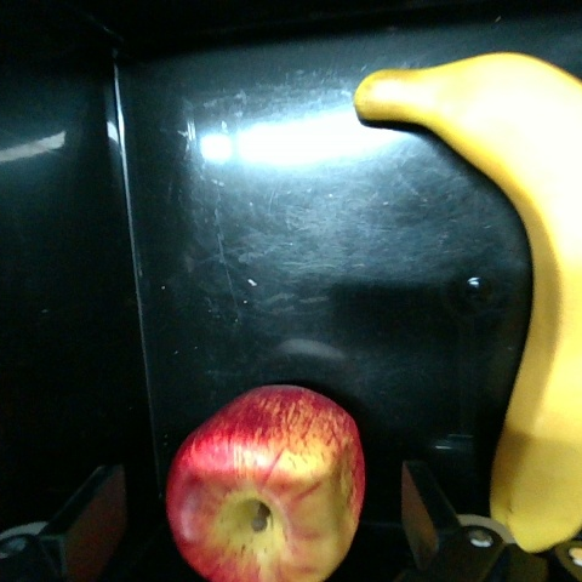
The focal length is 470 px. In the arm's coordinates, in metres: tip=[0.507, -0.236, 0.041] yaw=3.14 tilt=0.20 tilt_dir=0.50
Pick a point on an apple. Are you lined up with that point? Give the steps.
Apple: pixel (266, 485)
Where the gripper would land: (266, 473)
Gap right in the picture: about 0.003 m
Gap up in the picture: about 0.005 m (as if seen from straight overhead; perspective puts the point's pixel below the landing spot)
Picture right, in the arm's axes = (cos(yaw), sin(yaw)) = (cos(3.14), sin(3.14)) = (-1.000, 0.002)
Picture up, in the arm's axes = (-sin(yaw), cos(yaw)) = (-0.002, -1.000)
Move = gap right * picture right + gap up * picture up = 0.003 * (-1.000, 0.002) + 0.005 * (-0.002, -1.000) = (-0.003, -0.005) m
New position = tip + move = (0.507, -0.236) + (-0.003, -0.005) = (0.504, -0.241) m
Distance to move = sqrt((-0.003)^2 + (-0.005)^2) = 0.006 m
Lined up (within 0.02 m)? 0.006 < 0.02, so yes
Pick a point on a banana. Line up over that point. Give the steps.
Banana: pixel (523, 120)
Where the gripper would land: (266, 473)
Gap right in the picture: about 0.083 m
Gap up in the picture: about 0.117 m
Picture right, in the arm's axes = (cos(yaw), sin(yaw)) = (cos(3.14), sin(3.14)) = (-1.000, 0.002)
Picture up, in the arm's axes = (-sin(yaw), cos(yaw)) = (-0.002, -1.000)
Move = gap right * picture right + gap up * picture up = 0.083 * (-1.000, 0.002) + 0.117 * (-0.002, -1.000) = (-0.083, -0.117) m
New position = tip + move = (0.507, -0.236) + (-0.083, -0.117) = (0.424, -0.353) m
Distance to move = sqrt((-0.083)^2 + (-0.117)^2) = 0.143 m
Lined up to begin with (within 0.02 m)? 0.143 >= 0.02, so no
